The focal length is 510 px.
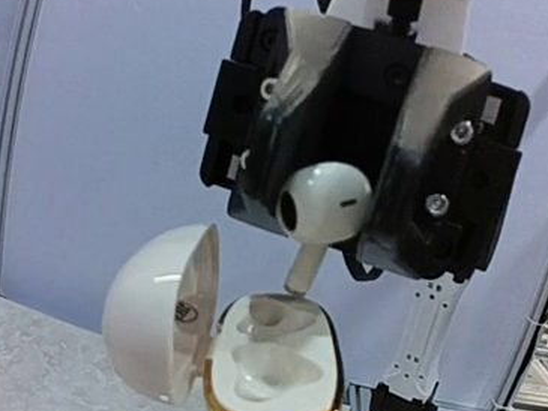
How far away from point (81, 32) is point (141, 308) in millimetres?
889

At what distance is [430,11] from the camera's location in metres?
0.151

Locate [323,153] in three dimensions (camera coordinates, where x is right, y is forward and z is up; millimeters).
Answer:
(16, 161, 16)

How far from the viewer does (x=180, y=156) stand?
2.805ft

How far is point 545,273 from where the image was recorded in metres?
0.804

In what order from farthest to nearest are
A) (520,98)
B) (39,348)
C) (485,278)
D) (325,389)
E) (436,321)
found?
1. (485,278)
2. (39,348)
3. (436,321)
4. (520,98)
5. (325,389)

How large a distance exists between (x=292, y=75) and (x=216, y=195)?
2.511 feet

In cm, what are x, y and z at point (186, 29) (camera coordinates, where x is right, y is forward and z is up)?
(-14.7, 82.1, 29.8)

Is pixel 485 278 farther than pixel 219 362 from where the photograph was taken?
Yes

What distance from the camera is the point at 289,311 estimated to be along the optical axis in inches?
3.59

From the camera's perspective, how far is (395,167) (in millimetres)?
91

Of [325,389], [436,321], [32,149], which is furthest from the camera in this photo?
[32,149]

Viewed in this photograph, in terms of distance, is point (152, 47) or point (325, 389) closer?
point (325, 389)

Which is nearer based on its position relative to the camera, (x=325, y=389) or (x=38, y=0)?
(x=325, y=389)

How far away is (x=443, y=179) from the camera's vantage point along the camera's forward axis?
136 millimetres

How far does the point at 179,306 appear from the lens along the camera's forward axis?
0.287ft

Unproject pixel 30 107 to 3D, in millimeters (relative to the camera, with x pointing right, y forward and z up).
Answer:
(-457, 875, 182)

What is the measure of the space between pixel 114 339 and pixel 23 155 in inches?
36.77

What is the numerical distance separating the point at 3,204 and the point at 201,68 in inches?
18.77

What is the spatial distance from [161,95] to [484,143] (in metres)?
0.762

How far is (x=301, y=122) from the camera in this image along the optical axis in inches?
3.61

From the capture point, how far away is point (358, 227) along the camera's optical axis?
0.097m

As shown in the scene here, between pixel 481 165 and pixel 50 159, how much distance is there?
88.2 centimetres
